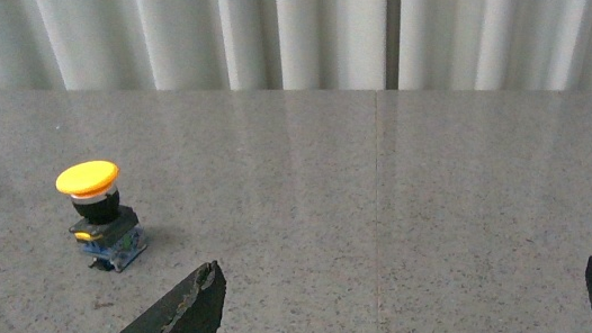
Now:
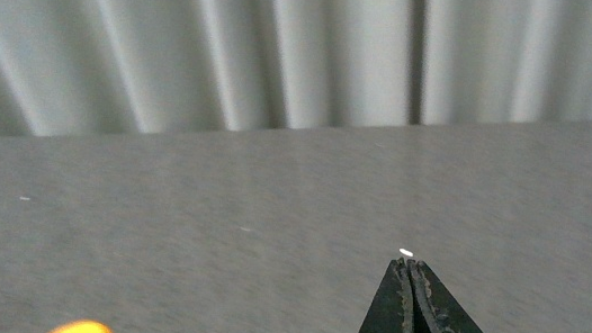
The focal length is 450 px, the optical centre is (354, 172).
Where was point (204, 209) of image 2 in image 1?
[205, 136]
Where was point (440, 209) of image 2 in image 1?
[401, 141]
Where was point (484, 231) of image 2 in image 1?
[435, 154]
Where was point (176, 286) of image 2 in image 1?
[178, 180]
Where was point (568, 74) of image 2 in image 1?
[524, 51]
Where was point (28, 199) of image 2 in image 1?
[61, 128]
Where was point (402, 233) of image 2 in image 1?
[367, 154]
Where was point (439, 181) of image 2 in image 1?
[404, 124]
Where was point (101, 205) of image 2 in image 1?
[121, 132]
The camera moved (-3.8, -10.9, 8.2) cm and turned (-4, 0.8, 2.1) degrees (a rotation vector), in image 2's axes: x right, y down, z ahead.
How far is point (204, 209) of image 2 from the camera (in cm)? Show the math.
Same point in image 1: (205, 136)
Lens distortion: small
Without the rotation = (205, 136) rotated by (4, -0.8, -2.1) degrees = (195, 110)
Shift in y = 110 − 209 = -99 px
Pixels from centre = 110 − 172 = -62 px
Depth = (focal length × move down − pixels from centre × move ahead) ÷ shift = (450 × (-10.9) − (-62) × 8.2) ÷ (-99) = (-4905 − (-508.4)) ÷ (-99) = -4396.6 ÷ (-99) = 44.4 cm
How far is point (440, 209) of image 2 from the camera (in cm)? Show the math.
Same point in image 1: (401, 141)
Lens distortion: small
Without the rotation = (401, 141) rotated by (4, -0.8, -2.1) degrees = (393, 108)
Shift in y = 108 − 209 = -101 px
Pixels from centre = 108 − 172 = -64 px
Depth = (focal length × move down − pixels from centre × move ahead) ÷ shift = (450 × (-10.9) − (-64) × 8.2) ÷ (-101) = (-4905 − (-524.8)) ÷ (-101) = -4380.2 ÷ (-101) = 43.4 cm
